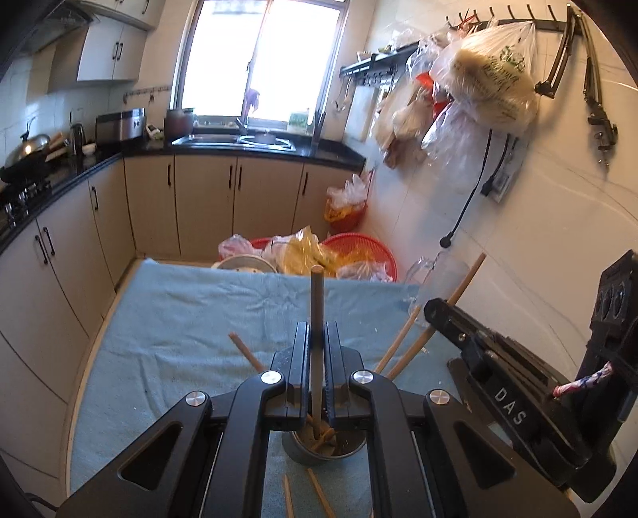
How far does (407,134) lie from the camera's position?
75.5 centimetres

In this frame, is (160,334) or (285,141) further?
(285,141)

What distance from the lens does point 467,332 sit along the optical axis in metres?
0.121

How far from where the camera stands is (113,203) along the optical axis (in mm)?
989

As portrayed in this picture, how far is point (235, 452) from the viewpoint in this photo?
0.046 meters

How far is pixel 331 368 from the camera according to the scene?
88 millimetres

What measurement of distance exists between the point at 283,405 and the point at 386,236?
3.449ft

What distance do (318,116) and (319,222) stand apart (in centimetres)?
81.7

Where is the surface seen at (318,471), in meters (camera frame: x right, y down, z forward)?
(0.002, 0.259, 0.228)

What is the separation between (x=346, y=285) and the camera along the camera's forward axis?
0.545 m

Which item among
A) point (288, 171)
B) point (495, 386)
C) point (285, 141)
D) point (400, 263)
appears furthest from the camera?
point (285, 141)

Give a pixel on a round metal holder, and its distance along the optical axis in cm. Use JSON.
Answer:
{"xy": [319, 448], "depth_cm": 19.0}

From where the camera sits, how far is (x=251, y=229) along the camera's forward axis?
145.8cm

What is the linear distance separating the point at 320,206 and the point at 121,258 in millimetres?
1309

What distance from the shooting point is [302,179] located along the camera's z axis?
4.329ft

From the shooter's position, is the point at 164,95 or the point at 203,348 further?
the point at 164,95

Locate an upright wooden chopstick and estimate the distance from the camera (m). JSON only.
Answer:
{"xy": [317, 303], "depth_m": 0.113}

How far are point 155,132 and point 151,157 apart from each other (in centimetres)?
45.1

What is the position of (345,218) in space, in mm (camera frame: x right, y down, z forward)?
(148, -243, 1241)
